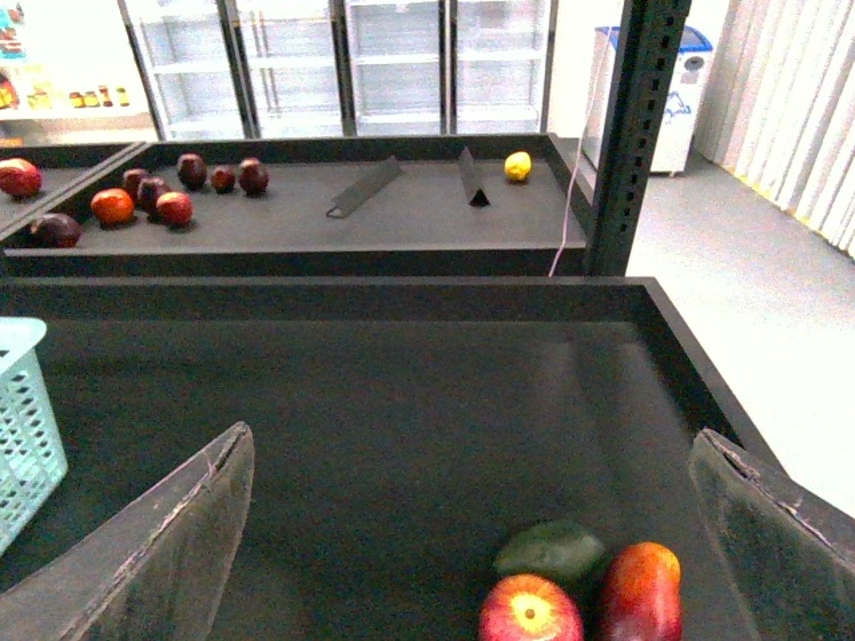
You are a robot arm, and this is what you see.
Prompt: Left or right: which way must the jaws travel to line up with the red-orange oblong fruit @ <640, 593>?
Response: right

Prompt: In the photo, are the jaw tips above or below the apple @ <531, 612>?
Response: above

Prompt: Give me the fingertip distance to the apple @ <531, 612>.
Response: 369 mm

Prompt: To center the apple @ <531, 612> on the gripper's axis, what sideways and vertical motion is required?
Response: 71 mm right, 322 mm down

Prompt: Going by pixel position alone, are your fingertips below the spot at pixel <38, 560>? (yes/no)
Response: no

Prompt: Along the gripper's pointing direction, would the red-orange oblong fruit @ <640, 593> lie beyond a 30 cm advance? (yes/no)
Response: no

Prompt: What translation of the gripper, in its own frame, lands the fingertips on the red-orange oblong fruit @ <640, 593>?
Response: 162 mm right, 327 mm down, 184 mm forward

